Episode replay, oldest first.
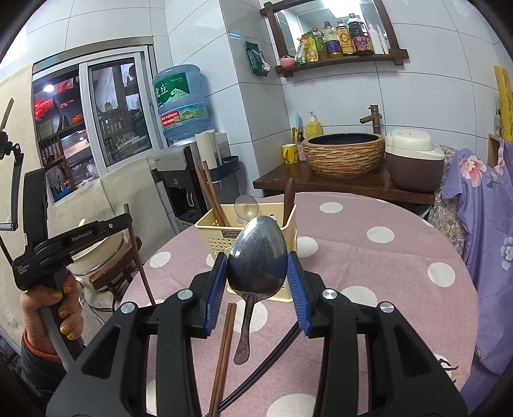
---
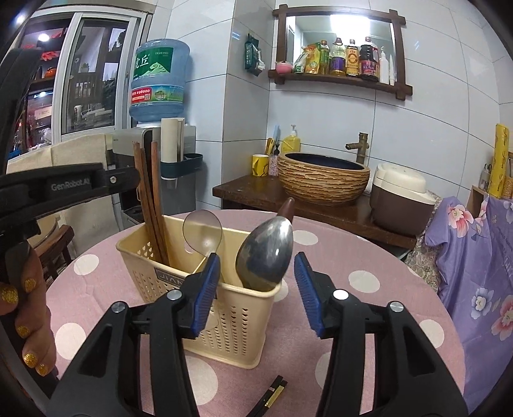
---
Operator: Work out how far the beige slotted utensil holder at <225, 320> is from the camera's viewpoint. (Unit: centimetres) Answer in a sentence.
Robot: Relative to the camera, the beige slotted utensil holder at <225, 320> sits at a depth of 14 centimeters.
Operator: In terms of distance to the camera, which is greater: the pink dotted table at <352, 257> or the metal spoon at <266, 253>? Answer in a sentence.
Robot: Of the pink dotted table at <352, 257> and the metal spoon at <266, 253>, the one sitting further away is the pink dotted table.
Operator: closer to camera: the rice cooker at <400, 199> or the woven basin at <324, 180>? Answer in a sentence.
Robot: Of the rice cooker at <400, 199> and the woven basin at <324, 180>, nearest the camera position is the rice cooker.
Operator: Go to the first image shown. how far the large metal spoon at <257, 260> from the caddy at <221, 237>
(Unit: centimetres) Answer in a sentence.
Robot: The distance separating the large metal spoon at <257, 260> and the caddy at <221, 237> is roughly 17 centimeters.
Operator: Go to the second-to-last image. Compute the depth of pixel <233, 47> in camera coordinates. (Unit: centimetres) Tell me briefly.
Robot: The photo places pixel <233, 47> at a depth of 71 centimeters.
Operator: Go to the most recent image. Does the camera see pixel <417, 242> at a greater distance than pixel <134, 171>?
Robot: Yes.
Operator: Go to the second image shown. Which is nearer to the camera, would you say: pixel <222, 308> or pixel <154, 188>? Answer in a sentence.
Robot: Between pixel <154, 188> and pixel <222, 308>, the nearer to the camera turns out to be pixel <222, 308>.
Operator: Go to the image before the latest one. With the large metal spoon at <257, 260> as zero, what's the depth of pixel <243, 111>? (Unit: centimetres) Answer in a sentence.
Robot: From the viewpoint, pixel <243, 111> is farther than the large metal spoon at <257, 260> by approximately 74 centimeters.
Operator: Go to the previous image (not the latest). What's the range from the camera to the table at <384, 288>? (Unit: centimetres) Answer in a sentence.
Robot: The table at <384, 288> has a depth from the camera of 26 centimeters.
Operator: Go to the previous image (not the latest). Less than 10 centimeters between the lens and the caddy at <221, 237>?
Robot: No.
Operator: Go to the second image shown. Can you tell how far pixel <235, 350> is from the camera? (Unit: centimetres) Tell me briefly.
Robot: Pixel <235, 350> lies at roughly 16 centimeters from the camera.
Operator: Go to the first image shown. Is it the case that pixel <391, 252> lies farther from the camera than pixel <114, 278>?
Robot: No.
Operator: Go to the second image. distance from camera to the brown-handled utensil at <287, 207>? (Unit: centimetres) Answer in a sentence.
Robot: The photo places the brown-handled utensil at <287, 207> at a depth of 16 centimeters.
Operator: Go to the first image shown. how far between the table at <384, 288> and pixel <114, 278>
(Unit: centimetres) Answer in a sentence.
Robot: The actual distance between the table at <384, 288> and pixel <114, 278> is close to 69 centimeters.
